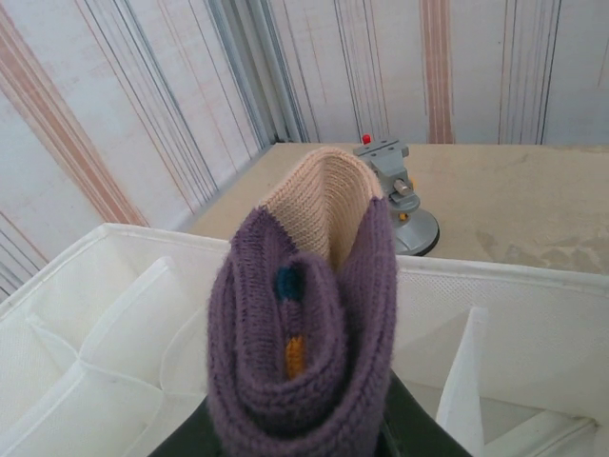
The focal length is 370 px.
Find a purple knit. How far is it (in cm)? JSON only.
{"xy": [326, 411], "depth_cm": 5.9}
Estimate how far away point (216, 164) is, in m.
0.525
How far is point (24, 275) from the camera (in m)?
0.339
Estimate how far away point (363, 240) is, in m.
0.083
